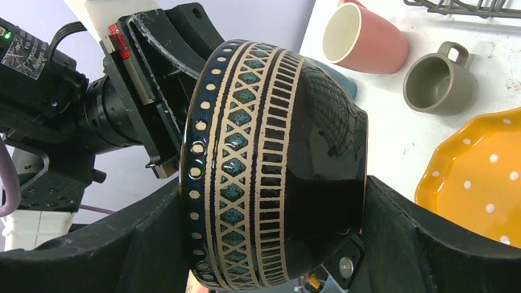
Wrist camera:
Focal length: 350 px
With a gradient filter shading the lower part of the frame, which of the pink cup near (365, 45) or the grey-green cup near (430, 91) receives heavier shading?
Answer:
the grey-green cup
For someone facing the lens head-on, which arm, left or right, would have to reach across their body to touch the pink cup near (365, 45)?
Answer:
right
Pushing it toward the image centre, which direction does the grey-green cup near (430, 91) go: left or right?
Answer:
left
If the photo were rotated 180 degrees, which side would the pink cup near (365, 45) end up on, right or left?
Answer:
left
